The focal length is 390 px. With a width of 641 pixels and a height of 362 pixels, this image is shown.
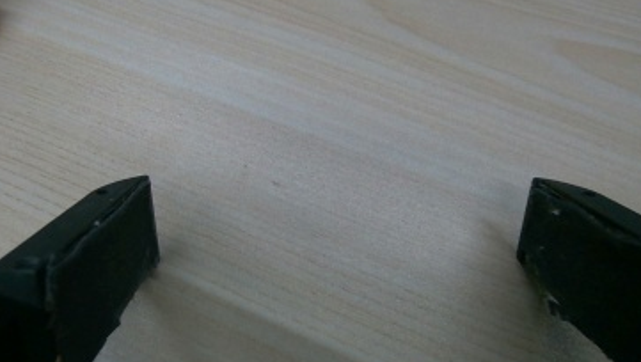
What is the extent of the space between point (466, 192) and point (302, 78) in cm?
6.0

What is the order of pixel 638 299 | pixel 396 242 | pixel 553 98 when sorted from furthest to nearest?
1. pixel 553 98
2. pixel 396 242
3. pixel 638 299

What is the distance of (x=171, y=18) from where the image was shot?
13.2 centimetres

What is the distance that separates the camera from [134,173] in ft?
0.351

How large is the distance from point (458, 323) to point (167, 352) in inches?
2.71

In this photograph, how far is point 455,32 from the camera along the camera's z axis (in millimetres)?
133

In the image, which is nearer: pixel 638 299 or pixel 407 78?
pixel 638 299

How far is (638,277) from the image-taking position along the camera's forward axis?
0.200 ft

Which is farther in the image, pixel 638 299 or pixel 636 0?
pixel 636 0

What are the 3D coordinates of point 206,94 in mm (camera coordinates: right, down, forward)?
(-36, -27, 119)

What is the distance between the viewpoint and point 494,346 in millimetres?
92

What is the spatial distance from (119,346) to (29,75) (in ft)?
0.306

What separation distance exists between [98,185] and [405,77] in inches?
3.85

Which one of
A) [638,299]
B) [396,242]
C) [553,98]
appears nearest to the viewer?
[638,299]

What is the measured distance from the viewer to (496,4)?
13.9 cm

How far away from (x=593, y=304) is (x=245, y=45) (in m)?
0.115

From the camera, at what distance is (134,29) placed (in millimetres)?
129

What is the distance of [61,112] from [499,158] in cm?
13.2

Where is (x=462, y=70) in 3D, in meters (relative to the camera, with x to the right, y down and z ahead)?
(0.046, -0.036, 0.126)

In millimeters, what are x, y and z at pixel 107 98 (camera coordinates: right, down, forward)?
(-67, -26, 117)

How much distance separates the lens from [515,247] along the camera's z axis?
4.04 inches

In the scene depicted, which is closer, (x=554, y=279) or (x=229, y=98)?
(x=554, y=279)

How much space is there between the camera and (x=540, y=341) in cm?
9.3
